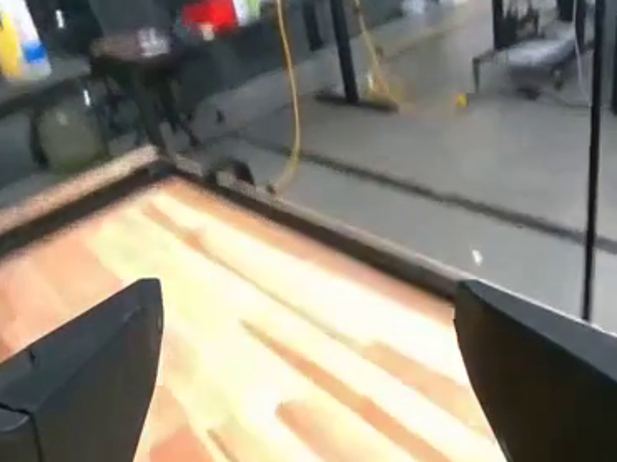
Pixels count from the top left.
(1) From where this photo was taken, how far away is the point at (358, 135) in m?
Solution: 3.11
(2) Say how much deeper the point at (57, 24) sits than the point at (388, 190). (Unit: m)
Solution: 0.63
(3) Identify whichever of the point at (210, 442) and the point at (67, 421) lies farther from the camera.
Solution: point at (210, 442)
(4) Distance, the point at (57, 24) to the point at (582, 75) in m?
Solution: 3.08
